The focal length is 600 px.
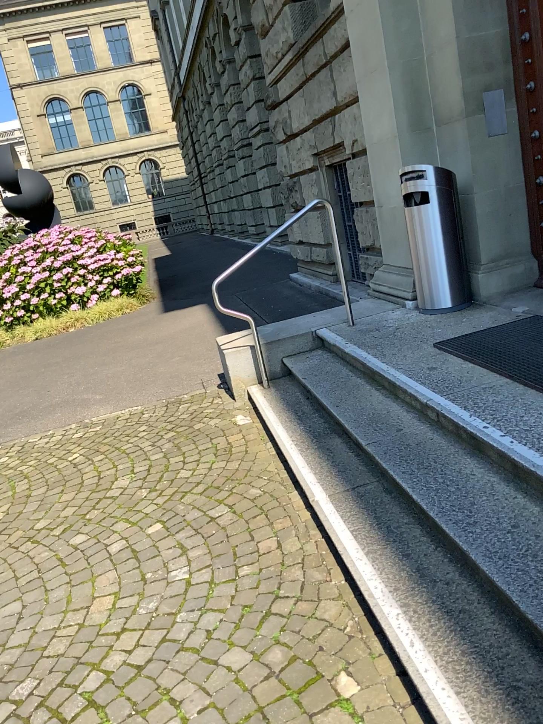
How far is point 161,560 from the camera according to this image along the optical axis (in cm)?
277

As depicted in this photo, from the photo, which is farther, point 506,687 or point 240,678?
point 240,678

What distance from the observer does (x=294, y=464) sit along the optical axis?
130 inches

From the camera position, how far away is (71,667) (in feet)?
7.20

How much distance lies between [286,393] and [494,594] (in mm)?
2417

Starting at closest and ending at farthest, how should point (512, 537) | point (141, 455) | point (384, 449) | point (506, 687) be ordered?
point (506, 687) < point (512, 537) < point (384, 449) < point (141, 455)

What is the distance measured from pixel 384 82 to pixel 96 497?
11.8 feet

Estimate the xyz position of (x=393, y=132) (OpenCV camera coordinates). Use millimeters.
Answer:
(943, -1695, 4609)

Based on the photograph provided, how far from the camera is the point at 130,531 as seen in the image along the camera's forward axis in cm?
308

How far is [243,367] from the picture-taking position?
4.73 metres

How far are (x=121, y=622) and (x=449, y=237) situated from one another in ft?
11.3

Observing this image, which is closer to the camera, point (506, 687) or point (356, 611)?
point (506, 687)

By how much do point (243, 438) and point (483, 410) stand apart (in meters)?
1.75

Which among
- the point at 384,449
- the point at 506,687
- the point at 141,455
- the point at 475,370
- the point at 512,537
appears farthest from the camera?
the point at 141,455

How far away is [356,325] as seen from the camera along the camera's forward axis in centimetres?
454

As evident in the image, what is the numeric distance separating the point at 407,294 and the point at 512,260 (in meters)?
0.85

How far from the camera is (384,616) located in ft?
6.55

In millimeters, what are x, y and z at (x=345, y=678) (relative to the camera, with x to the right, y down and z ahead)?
(234, 1016, 1882)

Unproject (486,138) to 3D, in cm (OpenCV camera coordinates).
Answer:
(150, -150, 418)

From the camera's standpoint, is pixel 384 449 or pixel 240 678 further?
pixel 384 449

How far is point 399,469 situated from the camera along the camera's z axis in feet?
8.74

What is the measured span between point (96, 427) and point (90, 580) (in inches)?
85.5

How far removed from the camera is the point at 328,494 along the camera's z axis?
280 cm
